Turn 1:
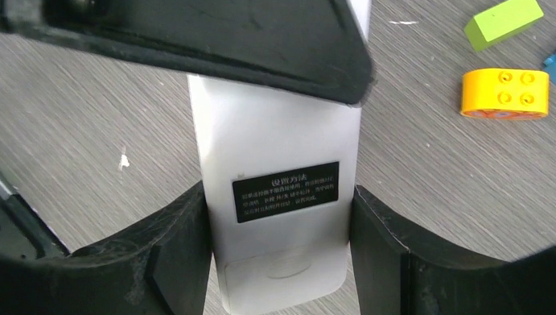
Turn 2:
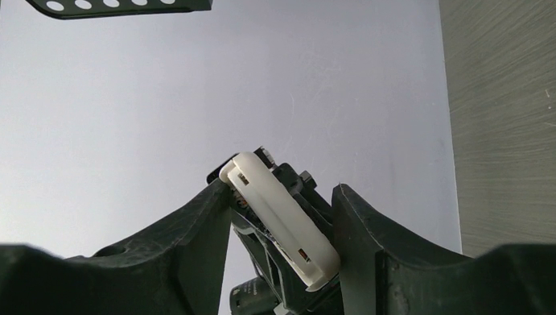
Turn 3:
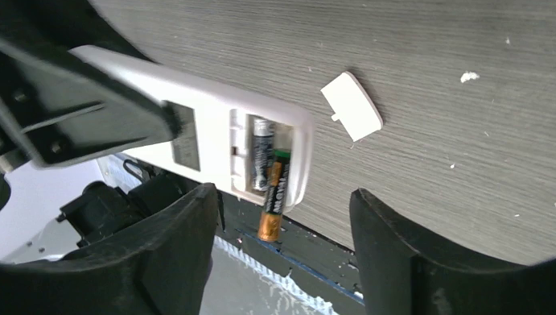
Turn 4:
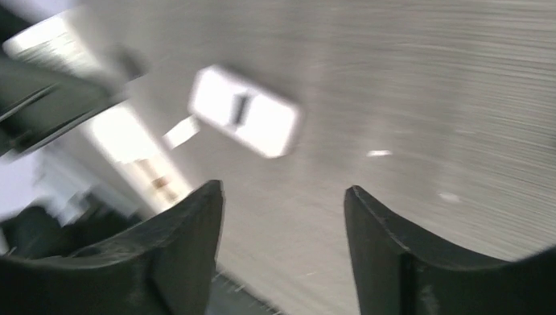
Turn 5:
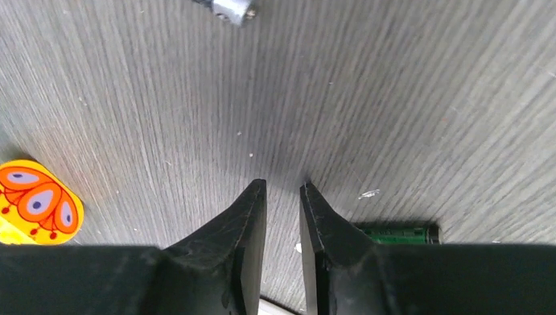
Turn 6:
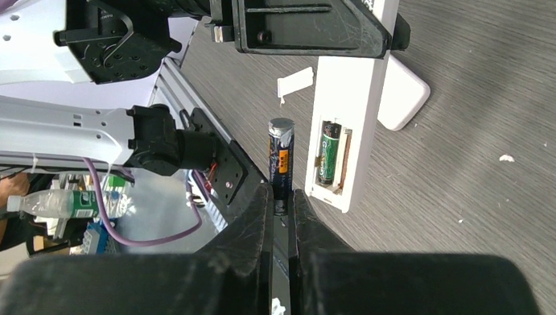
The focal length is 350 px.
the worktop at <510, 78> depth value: 26.7 centimetres
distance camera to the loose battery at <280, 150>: 11.9 centimetres
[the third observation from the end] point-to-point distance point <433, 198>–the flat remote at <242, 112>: 19.2 centimetres
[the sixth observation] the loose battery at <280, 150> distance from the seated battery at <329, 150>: 10.0 centimetres
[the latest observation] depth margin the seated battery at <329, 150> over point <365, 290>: 18.3 centimetres
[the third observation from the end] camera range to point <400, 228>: 9.3 centimetres
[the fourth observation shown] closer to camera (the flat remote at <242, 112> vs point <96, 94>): Point <96, 94>
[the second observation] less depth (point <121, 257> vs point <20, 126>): Point <121, 257>
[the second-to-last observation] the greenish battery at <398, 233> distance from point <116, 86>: 13.5 centimetres
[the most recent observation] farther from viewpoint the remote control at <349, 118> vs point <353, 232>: Point <353, 232>
